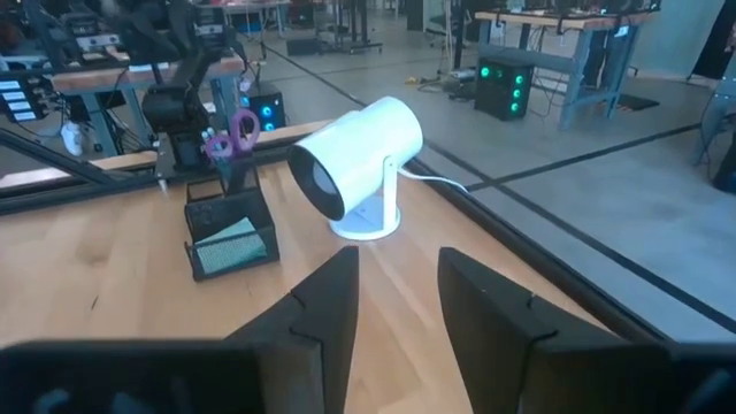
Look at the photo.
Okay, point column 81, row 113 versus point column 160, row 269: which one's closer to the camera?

point column 160, row 269

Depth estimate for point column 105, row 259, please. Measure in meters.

0.480

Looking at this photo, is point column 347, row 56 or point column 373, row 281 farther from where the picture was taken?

point column 347, row 56

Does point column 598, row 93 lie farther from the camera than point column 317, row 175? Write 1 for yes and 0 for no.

1

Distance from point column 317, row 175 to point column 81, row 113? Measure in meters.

1.991

